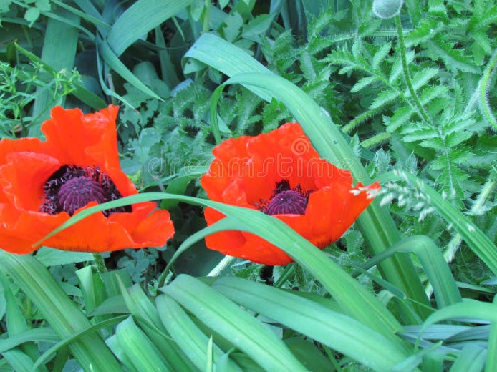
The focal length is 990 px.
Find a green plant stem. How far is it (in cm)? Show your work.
Pixel: (407, 73)
Opposite edges: (394, 17), (429, 124)
Size in the image = sqrt((429 - 394)**2 + (124 - 17)**2) = 113 px
Real size ~ 8.5 cm
Distance from the camera = focal length * real size / size in the image = 990 * 8.5 / 113 = 74.5 cm
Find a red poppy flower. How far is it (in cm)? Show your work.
Pixel: (281, 192)
Opposite edges: (200, 182), (369, 202)
Size in the image = sqrt((369 - 200)**2 + (202 - 182)**2) = 170 px
Real size ~ 10.4 cm
Distance from the camera = focal length * real size / size in the image = 990 * 10.4 / 170 = 60.6 cm
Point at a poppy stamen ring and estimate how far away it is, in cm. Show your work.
Pixel: (79, 190)
Opposite edges: (44, 190), (117, 190)
Size in the image = 117 - 44 = 73 px
Real size ~ 4.7 cm
Distance from the camera = focal length * real size / size in the image = 990 * 4.7 / 73 = 63.7 cm
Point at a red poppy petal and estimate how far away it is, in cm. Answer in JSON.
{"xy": [16, 227], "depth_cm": 56.2}
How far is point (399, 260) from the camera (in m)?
0.617
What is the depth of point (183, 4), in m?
0.927
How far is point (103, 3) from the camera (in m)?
1.053
